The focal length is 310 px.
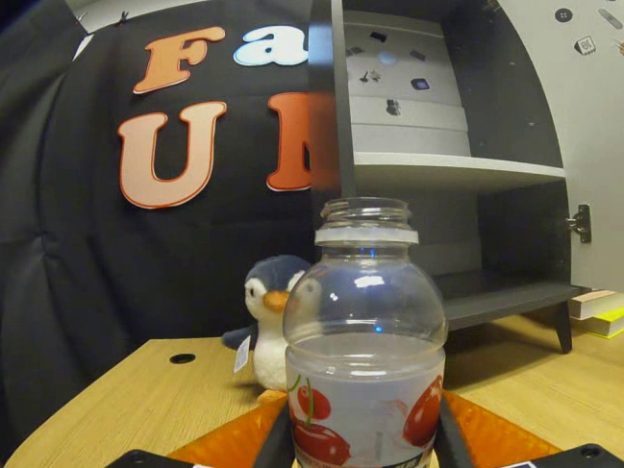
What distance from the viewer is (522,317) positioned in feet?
1.86

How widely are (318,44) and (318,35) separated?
4.6 centimetres

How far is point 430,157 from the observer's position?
0.30 metres

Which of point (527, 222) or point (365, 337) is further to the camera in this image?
point (527, 222)

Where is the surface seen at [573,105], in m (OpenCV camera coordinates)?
(0.371, -0.234, 0.294)

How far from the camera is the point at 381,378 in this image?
0.09 meters

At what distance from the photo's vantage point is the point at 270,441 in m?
0.09

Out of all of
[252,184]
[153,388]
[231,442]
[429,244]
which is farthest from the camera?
[252,184]

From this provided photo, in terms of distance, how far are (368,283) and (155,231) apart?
2.439 ft

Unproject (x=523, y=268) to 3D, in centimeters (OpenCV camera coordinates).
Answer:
(38.2, 6.6, 46.1)

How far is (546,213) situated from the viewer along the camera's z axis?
0.39 meters

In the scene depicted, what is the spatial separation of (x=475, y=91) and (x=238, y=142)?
0.58m

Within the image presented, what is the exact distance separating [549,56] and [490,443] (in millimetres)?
583

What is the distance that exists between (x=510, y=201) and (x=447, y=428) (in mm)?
532

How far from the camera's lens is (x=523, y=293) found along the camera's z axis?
0.35 metres

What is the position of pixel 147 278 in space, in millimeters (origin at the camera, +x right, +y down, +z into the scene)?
(-435, 120, 718)

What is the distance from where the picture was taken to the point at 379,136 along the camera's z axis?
619mm

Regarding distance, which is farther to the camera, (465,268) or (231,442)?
(465,268)

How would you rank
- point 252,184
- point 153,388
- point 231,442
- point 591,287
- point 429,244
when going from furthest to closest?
point 252,184, point 429,244, point 153,388, point 591,287, point 231,442

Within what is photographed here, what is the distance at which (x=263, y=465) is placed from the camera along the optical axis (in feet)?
0.25

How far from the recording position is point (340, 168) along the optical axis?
11.75 inches

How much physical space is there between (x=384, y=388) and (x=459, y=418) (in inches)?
1.89

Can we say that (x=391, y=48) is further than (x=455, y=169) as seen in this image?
Yes
